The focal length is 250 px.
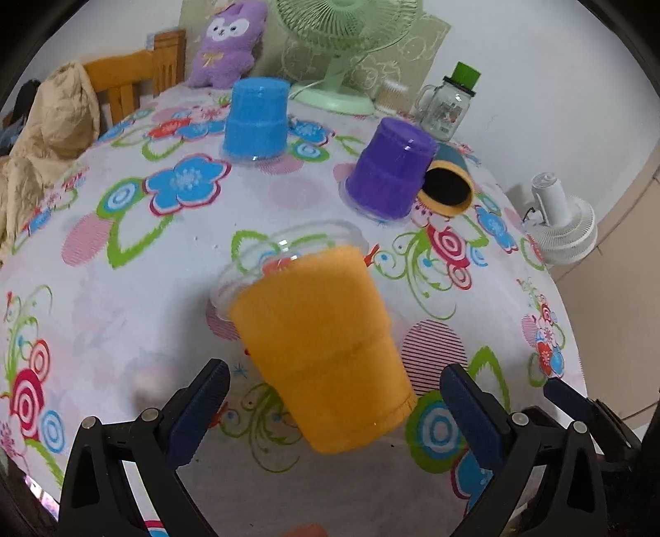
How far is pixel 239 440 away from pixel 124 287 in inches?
4.82

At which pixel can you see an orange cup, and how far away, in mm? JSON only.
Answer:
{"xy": [326, 351], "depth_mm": 89}

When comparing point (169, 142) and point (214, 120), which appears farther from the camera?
point (214, 120)

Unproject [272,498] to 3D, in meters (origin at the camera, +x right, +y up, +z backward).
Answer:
(-0.031, -0.106, -0.093)

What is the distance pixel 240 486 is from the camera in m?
0.092

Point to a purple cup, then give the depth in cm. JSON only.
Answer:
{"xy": [390, 169], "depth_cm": 18.3}

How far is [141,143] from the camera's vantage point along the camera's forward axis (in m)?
0.210

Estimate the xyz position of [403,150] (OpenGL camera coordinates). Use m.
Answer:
(0.054, 0.105, -0.168)

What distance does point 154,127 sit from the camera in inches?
9.22

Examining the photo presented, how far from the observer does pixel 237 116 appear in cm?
18.1

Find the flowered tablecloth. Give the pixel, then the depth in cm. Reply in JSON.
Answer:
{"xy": [124, 298], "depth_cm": 12.4}

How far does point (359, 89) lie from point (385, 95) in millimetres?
87

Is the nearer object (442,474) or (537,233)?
(442,474)

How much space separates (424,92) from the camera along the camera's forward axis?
1.421ft

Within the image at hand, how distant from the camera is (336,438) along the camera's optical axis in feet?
0.295

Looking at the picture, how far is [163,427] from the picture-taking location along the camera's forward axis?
0.192 ft

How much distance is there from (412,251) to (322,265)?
14.3 centimetres

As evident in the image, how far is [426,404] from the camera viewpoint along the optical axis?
5.59 inches

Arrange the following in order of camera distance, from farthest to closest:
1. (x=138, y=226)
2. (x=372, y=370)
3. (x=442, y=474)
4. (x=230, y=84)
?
(x=230, y=84) > (x=138, y=226) > (x=442, y=474) > (x=372, y=370)

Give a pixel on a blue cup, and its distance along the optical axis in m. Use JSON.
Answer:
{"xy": [256, 118], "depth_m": 0.183}
